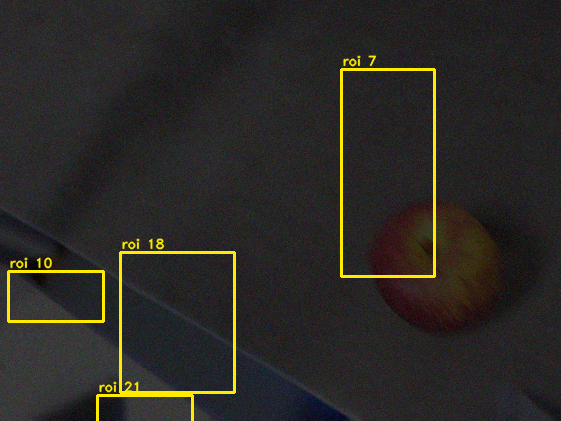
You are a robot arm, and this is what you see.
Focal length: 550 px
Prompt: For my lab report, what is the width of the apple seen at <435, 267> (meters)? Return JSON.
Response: {"result_m": 0.076}

